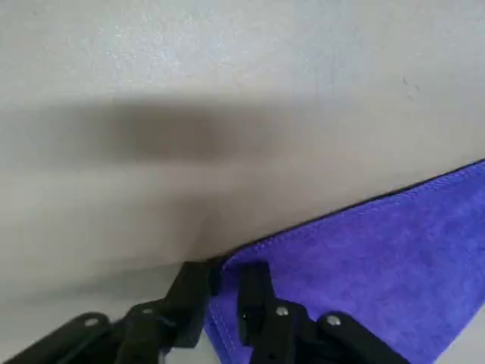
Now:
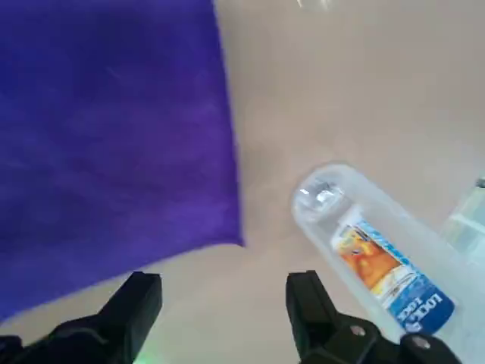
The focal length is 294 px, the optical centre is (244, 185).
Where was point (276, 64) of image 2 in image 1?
out of view
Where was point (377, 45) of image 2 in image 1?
out of view
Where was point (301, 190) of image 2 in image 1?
out of view
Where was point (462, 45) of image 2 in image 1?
out of view
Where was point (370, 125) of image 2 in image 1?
out of view
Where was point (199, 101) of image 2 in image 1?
out of view
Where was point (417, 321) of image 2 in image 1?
out of view
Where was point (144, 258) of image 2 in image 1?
out of view
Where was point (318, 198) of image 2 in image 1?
out of view
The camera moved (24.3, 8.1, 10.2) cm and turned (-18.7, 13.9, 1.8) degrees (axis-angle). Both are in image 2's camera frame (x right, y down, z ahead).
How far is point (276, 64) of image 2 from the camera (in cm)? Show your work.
In image 1: out of view, so can't triangulate
Depth ≈ 22.8 cm
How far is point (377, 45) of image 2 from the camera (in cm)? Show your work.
In image 1: out of view, so can't triangulate
Depth ≈ 25.5 cm
